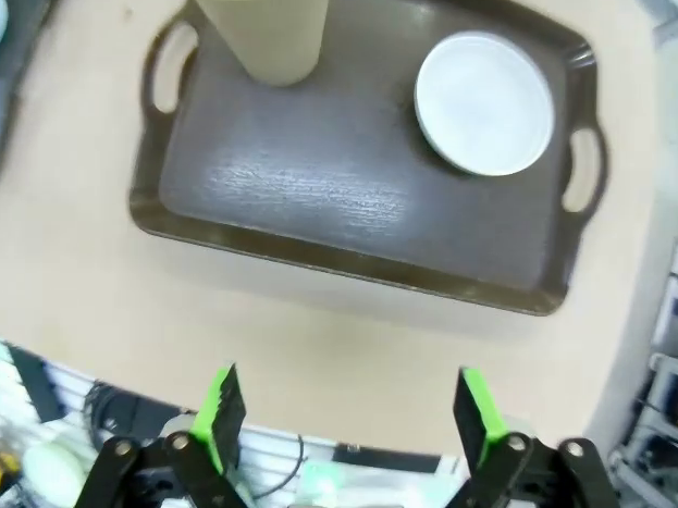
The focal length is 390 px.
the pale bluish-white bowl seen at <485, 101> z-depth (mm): 313
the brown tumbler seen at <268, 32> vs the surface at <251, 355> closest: brown tumbler seen at <268, 32>
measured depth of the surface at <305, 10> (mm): 188
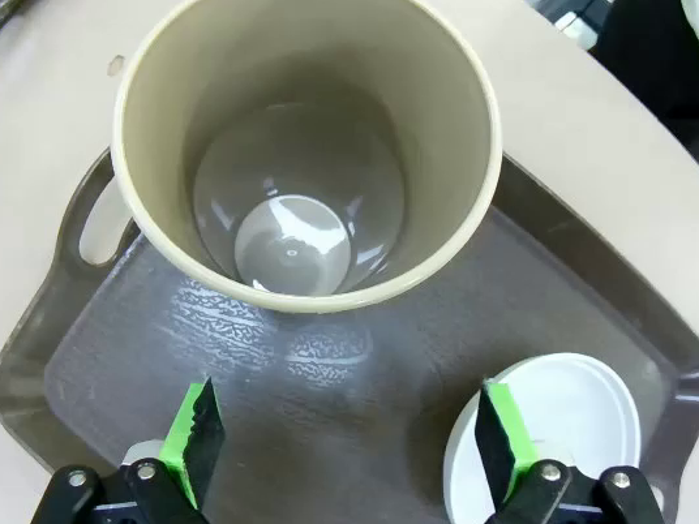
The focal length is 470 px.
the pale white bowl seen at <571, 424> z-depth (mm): 232
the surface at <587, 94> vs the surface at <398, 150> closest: surface at <398, 150>
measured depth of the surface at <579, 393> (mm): 230
